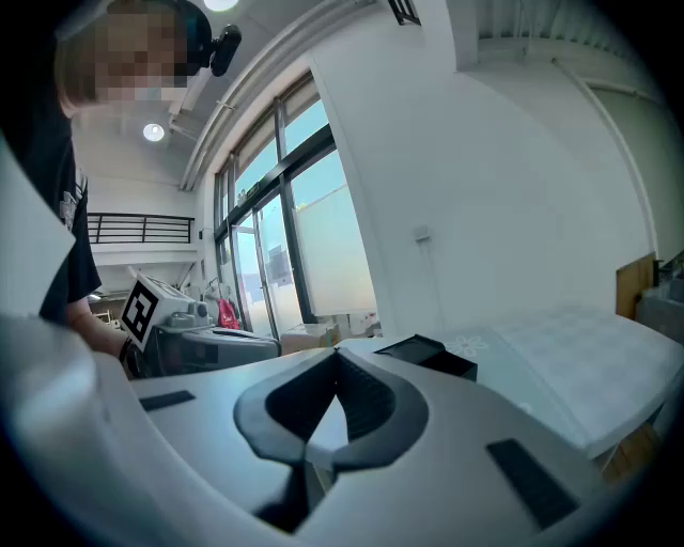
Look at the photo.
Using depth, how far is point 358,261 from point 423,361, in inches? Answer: 44.8 inches
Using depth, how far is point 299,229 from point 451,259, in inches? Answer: 60.9 inches
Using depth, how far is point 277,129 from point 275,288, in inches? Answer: 93.3 inches
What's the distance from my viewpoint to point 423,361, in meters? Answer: 0.372 meters
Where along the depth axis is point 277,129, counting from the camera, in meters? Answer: 1.875 meters
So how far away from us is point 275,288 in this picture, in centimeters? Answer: 207.6 centimeters
